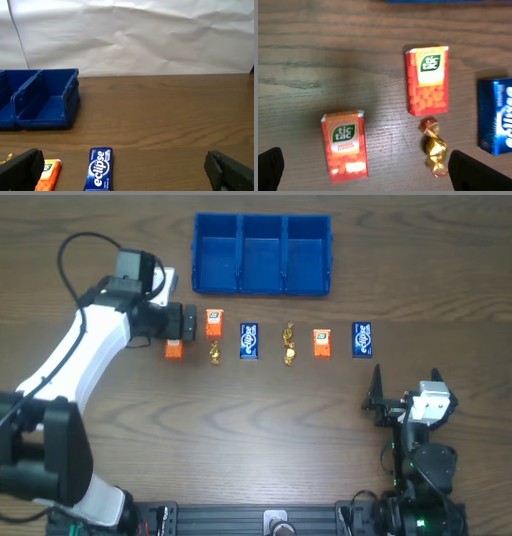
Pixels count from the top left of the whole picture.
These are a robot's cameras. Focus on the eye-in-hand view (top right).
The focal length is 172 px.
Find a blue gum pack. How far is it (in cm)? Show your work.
Pixel: (503, 113)
Endpoints: (502, 79), (503, 153)
Apparent size = sqrt((503 - 502)^2 + (153 - 79)^2) = 74 px
Real size ≈ 7.6 cm
Depth = focal length * real size / apparent size = 172 * 7.6 / 74 = 17.7 cm
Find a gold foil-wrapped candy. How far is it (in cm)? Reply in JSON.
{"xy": [434, 148], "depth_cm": 17.2}
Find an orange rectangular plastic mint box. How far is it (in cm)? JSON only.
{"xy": [345, 146], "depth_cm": 15.8}
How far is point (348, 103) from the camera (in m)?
0.168
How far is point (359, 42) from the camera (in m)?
0.164
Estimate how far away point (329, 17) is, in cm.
15.8
